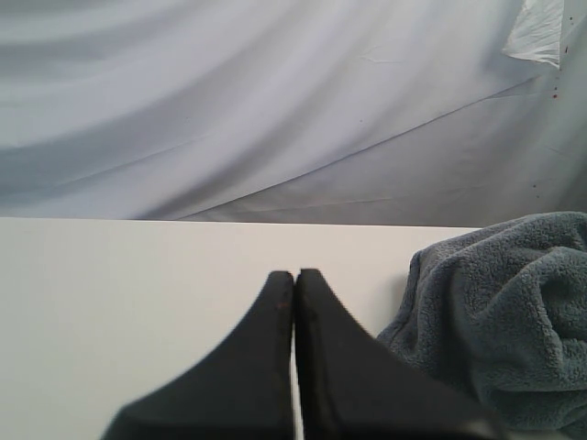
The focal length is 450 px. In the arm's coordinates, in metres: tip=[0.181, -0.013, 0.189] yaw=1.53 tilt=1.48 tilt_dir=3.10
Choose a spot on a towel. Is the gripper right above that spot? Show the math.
Towel: at (500, 313)
Spot straight below the gripper: below the image
Gap right in the image ≈ 0.100 m
Gap up in the image ≈ 0.078 m
Image right, in the arm's axes = (cos(yaw), sin(yaw)) = (cos(1.53), sin(1.53)) = (0.041, 0.999)
Image up, in the arm's axes = (-sin(yaw), cos(yaw)) = (-0.999, 0.041)
Move = gap right × image right + gap up × image up = 0.100 × (0.041, 0.999) + 0.078 × (-0.999, 0.041) = (-0.074, 0.103) m
Target = tip + move = (0.181, -0.013) + (-0.074, 0.103) = (0.107, 0.090) m
Length of the move = √((-0.074)² + 0.103²) = 0.127 m
Lined up (within 0.02 m)? 0.127 ≥ 0.02, so no
